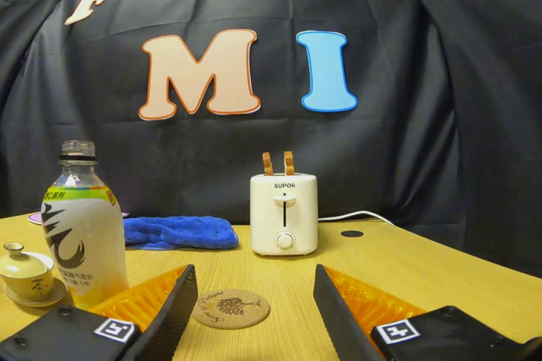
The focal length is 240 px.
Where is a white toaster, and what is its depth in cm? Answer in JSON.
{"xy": [282, 193], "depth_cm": 50.9}
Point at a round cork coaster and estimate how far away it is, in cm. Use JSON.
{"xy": [232, 309], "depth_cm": 28.7}
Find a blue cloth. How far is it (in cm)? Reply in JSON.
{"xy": [154, 232], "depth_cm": 56.0}
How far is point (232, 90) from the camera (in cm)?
86.2
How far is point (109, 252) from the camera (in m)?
0.16
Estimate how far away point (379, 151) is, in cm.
86.8
